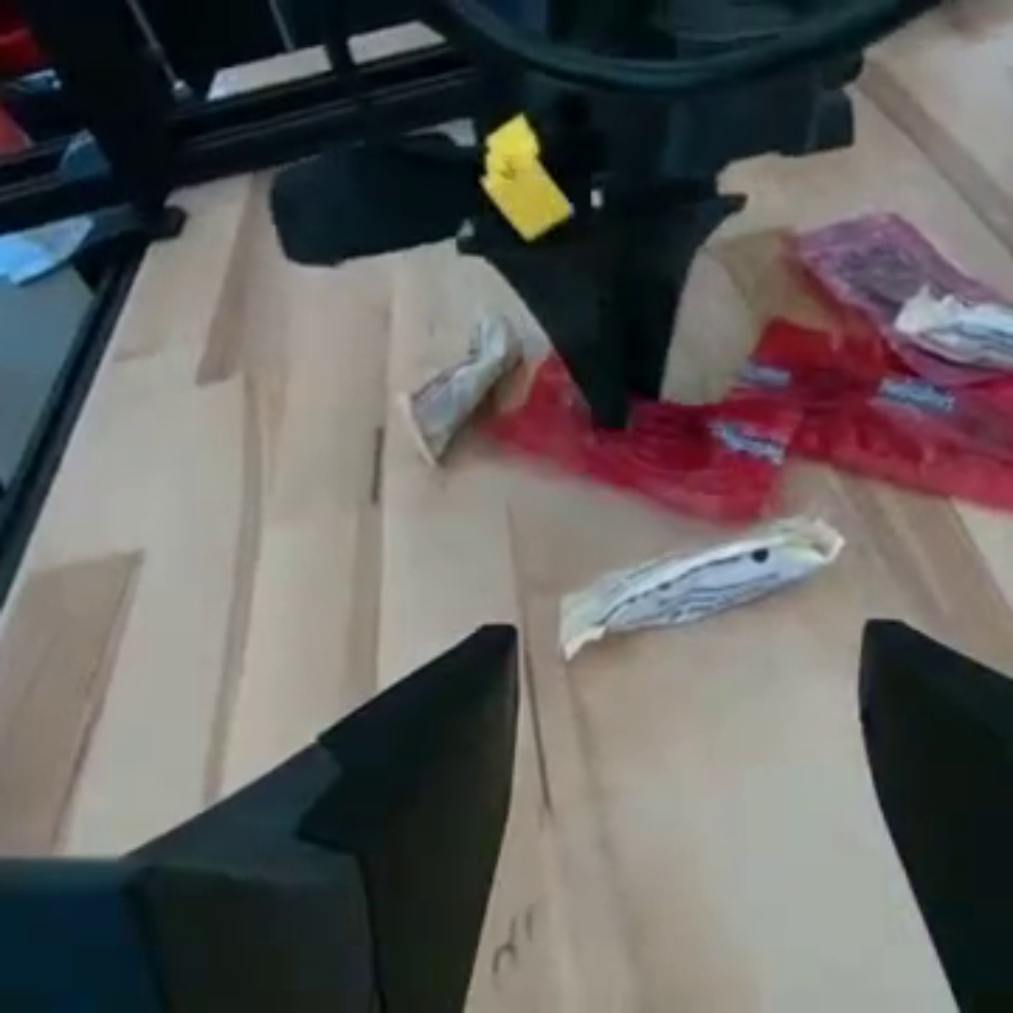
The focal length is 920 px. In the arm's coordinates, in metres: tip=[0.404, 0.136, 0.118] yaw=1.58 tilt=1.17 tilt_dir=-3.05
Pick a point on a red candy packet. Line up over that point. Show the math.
Red candy packet: at (972, 440)
Going straight down, the gripper lands at: (771, 1000)
Offset right in the image ~ 0.081 m
Offset up in the image ~ 0.152 m
Image right, in the arm's axes = (cos(yaw), sin(yaw)) = (cos(1.58), sin(1.58)) = (-0.009, 1.000)
Image up, in the arm's axes = (-sin(yaw), cos(yaw)) = (-1.000, -0.009)
Move = offset right * image right + offset up * image up = 0.081 * (-0.009, 1.000) + 0.152 * (-1.000, -0.009) = (-0.153, 0.080) m
Goal = tip + move = (0.404, 0.136) + (-0.153, 0.080) = (0.251, 0.216) m
Length of the move = sqrt((-0.153)**2 + 0.080**2) = 0.173 m
Lined up already (within 0.02 m)? 0.173 >= 0.02, so no
